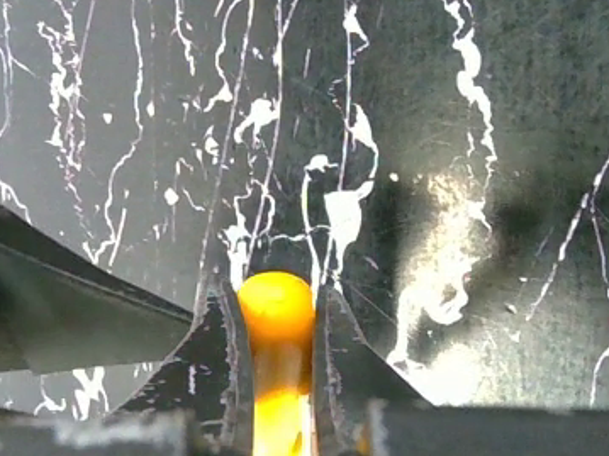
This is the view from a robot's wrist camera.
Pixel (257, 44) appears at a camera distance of 23.4cm.
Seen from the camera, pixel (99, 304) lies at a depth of 20.4cm.
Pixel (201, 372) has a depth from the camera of 9.6cm.
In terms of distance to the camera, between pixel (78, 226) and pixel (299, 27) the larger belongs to pixel (78, 226).
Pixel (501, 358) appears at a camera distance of 19.8cm.
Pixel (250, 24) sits 23.5cm from the camera.
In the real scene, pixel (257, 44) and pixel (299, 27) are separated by 1.9cm, point to point.
